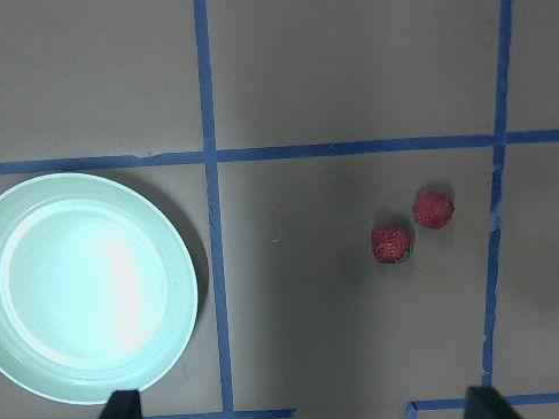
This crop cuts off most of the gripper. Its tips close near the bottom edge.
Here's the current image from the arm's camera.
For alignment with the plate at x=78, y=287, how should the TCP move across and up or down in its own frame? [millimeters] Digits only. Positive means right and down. (-178, 37)
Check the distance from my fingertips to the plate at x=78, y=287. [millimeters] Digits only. 352
